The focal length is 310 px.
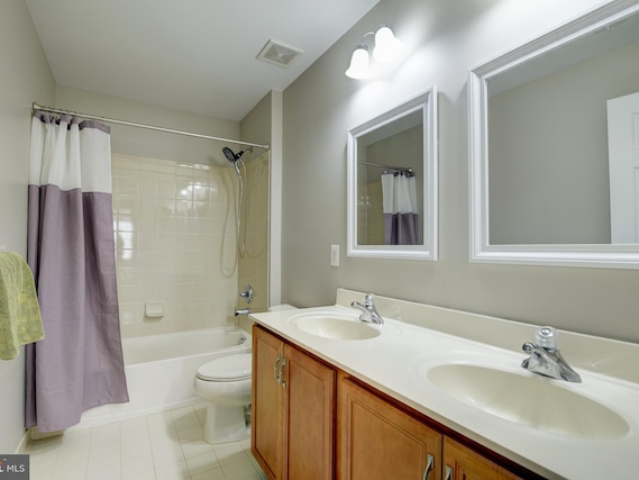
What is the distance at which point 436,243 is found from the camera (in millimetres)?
1303

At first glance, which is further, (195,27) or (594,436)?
(195,27)

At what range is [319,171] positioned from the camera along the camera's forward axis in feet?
6.77

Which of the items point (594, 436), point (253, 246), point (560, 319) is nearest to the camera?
point (594, 436)

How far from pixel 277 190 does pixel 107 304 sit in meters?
1.45

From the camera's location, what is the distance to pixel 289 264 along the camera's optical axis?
2420 mm

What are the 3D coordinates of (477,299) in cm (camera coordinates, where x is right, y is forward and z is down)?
(58, 116, 22)

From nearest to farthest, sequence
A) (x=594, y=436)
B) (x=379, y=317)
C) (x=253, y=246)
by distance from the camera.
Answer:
(x=594, y=436) < (x=379, y=317) < (x=253, y=246)

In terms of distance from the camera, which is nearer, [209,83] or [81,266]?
[81,266]

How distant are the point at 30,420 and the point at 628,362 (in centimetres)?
269

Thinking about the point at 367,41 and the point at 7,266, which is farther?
the point at 367,41

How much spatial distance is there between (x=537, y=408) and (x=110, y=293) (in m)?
2.33

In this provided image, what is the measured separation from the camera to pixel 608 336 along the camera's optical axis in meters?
0.87

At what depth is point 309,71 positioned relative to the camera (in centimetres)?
220

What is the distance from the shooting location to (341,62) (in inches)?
74.6

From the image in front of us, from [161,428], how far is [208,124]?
2.59 m

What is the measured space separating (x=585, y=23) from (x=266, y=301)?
7.60 ft

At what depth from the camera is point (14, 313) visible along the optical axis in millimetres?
1071

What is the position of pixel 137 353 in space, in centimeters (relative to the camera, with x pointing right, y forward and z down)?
(-155, 263, 97)

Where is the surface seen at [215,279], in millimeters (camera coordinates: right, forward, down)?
(-1040, 3079, 390)

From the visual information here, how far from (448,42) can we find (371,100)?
456 mm

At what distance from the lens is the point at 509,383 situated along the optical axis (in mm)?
887

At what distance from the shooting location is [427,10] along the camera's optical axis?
1.37m
